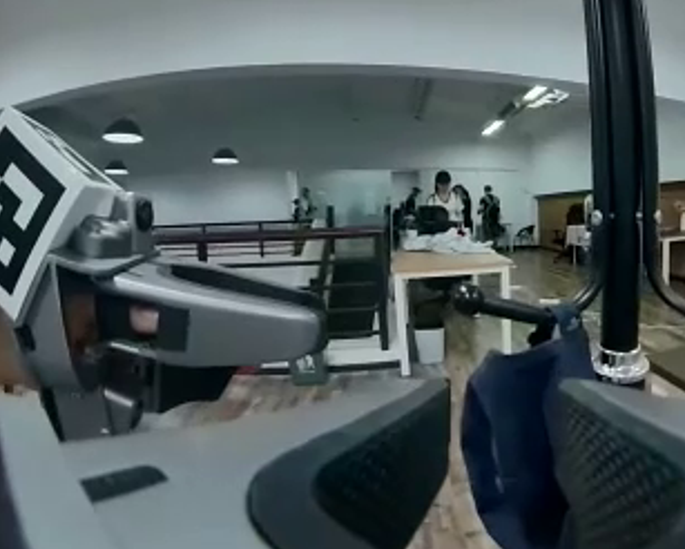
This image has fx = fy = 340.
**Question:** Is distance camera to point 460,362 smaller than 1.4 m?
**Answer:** No.

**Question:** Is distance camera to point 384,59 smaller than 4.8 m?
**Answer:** Yes.

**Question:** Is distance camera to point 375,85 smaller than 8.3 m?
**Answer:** Yes.

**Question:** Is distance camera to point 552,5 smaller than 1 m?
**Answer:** No.

